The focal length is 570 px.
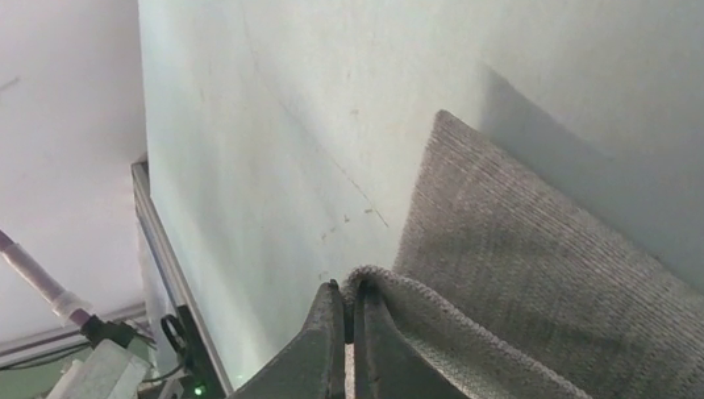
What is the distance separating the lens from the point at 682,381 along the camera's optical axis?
10.4cm

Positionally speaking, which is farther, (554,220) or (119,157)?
(119,157)

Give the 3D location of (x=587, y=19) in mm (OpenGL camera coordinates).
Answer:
(50, 38, -121)

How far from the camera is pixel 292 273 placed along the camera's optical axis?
30.1 cm

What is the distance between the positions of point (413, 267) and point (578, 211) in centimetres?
5.4

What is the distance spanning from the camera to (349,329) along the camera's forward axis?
0.115m

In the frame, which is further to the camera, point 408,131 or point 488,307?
point 408,131

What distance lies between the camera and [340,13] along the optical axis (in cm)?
20.9

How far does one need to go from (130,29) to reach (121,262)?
0.348m

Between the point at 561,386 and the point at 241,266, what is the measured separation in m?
0.293

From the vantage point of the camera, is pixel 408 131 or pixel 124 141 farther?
pixel 124 141

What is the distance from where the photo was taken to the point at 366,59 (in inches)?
7.86

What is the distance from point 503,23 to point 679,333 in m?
0.082

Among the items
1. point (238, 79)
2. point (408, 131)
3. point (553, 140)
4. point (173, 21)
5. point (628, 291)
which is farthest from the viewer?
point (173, 21)

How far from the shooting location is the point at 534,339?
132mm

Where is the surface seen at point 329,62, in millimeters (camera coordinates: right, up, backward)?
(-9, 53, -223)

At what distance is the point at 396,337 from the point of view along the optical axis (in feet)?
0.341

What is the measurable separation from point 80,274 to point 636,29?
0.796m

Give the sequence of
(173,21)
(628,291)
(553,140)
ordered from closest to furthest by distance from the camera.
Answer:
(628,291)
(553,140)
(173,21)

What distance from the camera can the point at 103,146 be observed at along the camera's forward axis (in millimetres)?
663

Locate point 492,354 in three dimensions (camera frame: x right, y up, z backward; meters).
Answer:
(0.032, -0.035, -0.126)

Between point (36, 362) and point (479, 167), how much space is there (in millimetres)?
836

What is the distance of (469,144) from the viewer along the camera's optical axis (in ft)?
0.475
